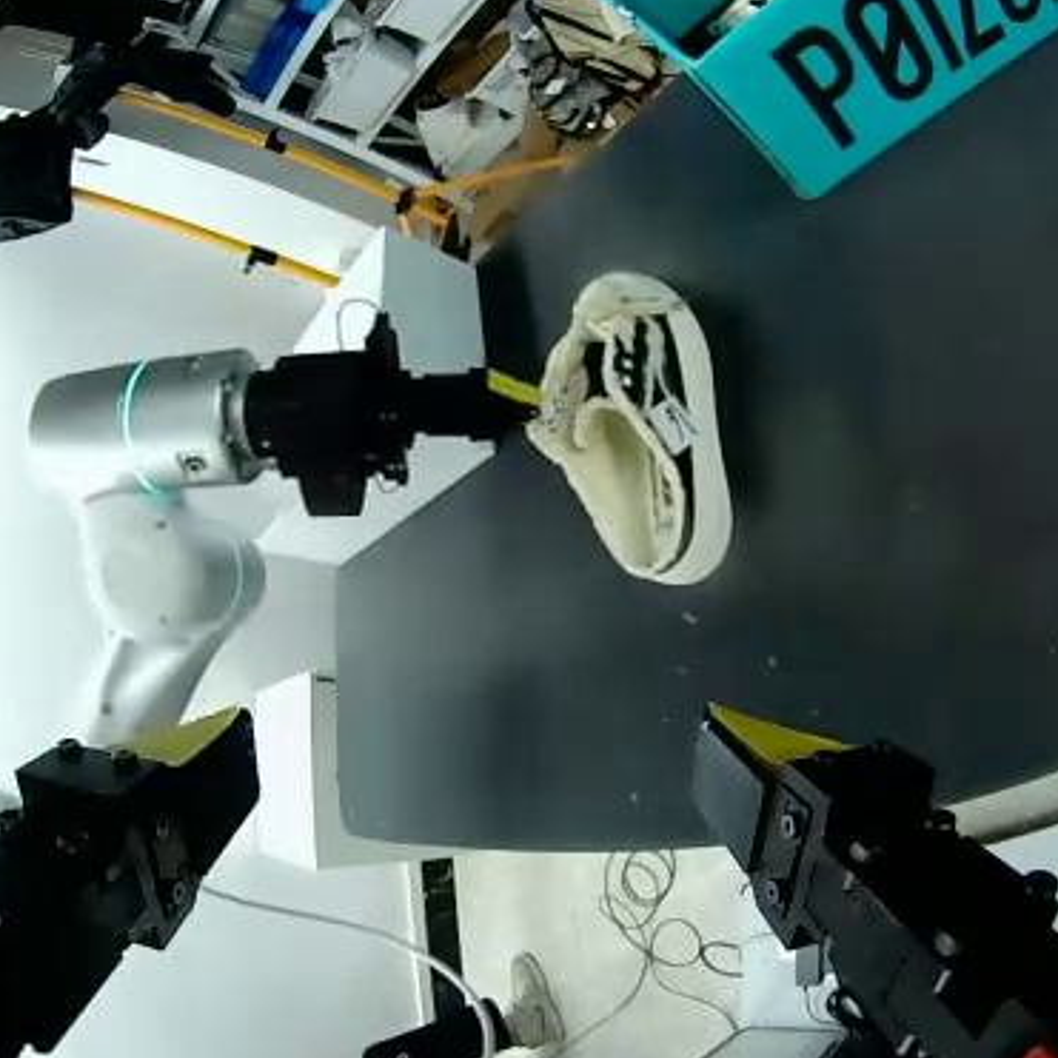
Determine the physical width of the shoe near x=625, y=417.
A. 12.2 centimeters
B. 6.1 centimeters
=> A. 12.2 centimeters
Measure the shoe near x=625, y=417 to the white box near x=423, y=15, straight line.
A. 141.0 centimeters
B. 208.4 centimeters
=> B. 208.4 centimeters
